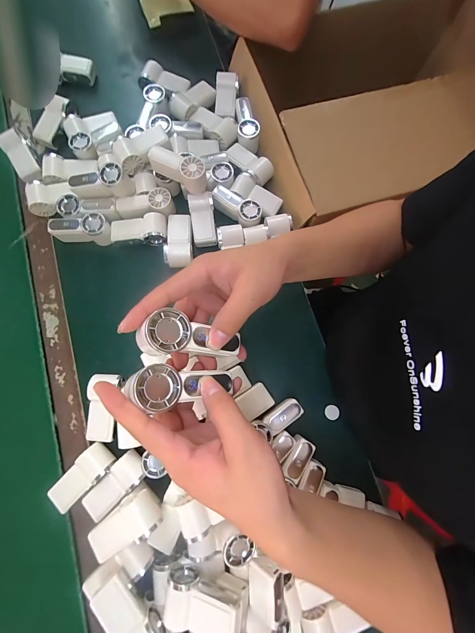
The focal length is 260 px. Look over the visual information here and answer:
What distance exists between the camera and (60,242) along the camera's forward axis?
1.456 feet

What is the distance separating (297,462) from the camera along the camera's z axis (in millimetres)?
364

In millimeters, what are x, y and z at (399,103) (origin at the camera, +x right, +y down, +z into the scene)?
(277, -364, 450)

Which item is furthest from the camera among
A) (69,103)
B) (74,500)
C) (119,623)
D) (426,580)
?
(69,103)

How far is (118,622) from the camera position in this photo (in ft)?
1.00

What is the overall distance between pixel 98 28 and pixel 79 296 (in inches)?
23.73

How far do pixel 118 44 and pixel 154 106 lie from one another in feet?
0.85

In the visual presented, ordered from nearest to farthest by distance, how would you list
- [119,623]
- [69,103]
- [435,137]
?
[119,623], [69,103], [435,137]

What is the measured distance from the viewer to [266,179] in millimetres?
475

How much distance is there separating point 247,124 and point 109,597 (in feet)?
2.29

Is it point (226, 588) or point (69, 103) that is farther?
point (69, 103)

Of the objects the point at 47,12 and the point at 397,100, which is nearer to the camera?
the point at 397,100

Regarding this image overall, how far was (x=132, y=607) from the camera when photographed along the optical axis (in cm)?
31.1

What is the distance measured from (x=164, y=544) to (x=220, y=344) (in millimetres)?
318

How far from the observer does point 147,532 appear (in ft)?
1.02

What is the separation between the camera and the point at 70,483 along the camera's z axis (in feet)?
1.18

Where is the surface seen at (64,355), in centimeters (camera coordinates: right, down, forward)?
(-27.6, 6.3, 42.1)

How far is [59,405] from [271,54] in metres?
0.69

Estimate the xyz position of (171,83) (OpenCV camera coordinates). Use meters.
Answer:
(-0.124, -0.438, 0.495)

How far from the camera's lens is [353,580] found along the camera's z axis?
0.22 m

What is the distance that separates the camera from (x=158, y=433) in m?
0.21

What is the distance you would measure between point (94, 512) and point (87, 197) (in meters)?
0.47

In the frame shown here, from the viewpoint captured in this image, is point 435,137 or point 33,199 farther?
point 435,137
